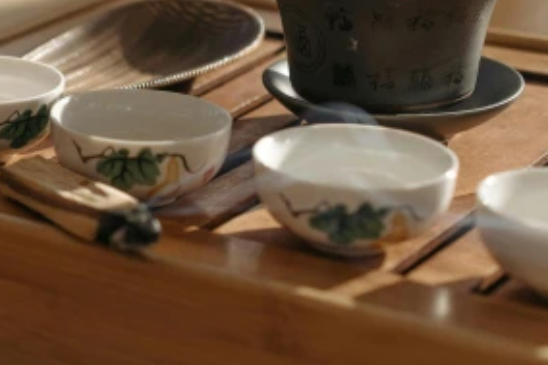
Input: Where along the depth axis is the wooden tea utensil located at column 153, row 43, counting from the camera? Roughly is fine.
Output: About 1117 millimetres.
Input: Estimate depth: the lidded tea bowl located at column 386, row 2. Roughly is fine.
Output: 973 millimetres.
Input: In this picture, how far from the camera is the ceramic saucer located at column 415, row 120? Roughly is fine.
Output: The camera is 979 millimetres from the ceramic saucer located at column 415, row 120.
Input: From this vantage point, how far off is the spot at column 352, row 238? Roughly is fine.
Output: Approximately 881 millimetres.
Input: Along the viewing direction, how far away is the spot at column 309, row 76? Roughly is fine.
Output: 1006 millimetres, roughly.
Input: Distance of the spot at column 219, row 257 from the lens? Roughly is fine.
Output: The spot at column 219, row 257 sits about 896 millimetres away.
Input: What depth does the camera see the spot at column 14, row 311 at? Roughly is fine.
Output: 934 millimetres.
